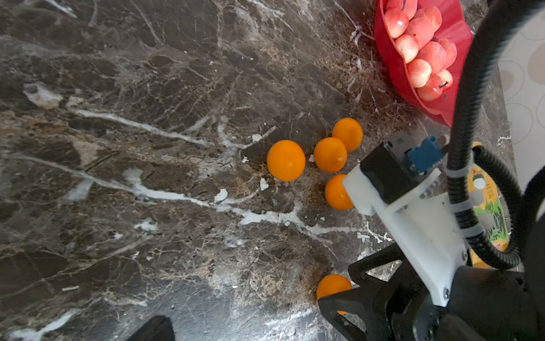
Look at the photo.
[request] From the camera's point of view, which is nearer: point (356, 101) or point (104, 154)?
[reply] Point (104, 154)
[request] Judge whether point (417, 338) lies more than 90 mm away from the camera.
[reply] Yep
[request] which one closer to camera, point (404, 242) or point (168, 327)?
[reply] Point (168, 327)
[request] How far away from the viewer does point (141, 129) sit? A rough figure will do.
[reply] 200 mm
